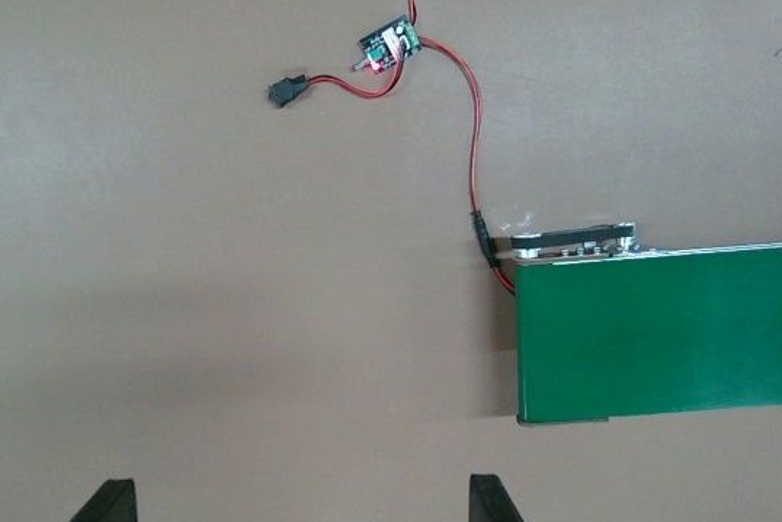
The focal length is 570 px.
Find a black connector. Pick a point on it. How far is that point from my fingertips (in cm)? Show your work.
Where the fingertips would meet: pixel (306, 489), depth: about 16.4 cm
Black connector: pixel (284, 92), depth: about 53.0 cm
Ahead = object depth - fingertip depth = 53.0 - 16.4 = 36.6 cm
Right of the fingertips: about -4.4 cm
Down from the fingertips: about -23.6 cm
Distance = sqrt(ahead^2 + right^2 + down^2) = sqrt(36.6^2 + (-4.4)^2 + (-23.6)^2) = 43.8 cm
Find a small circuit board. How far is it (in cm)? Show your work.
Pixel: (397, 38)
Edges: (354, 64), (414, 31)
Apparent span = sqrt((414 - 354)^2 + (64 - 31)^2) = 68 px
Real span: about 6.3 cm
Depth = focal length * real span / apparent span = 570 * 6.3 / 68 = 52.8 cm
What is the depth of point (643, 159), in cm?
54.6
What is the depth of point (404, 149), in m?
0.549
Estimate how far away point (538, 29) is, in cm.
52.8
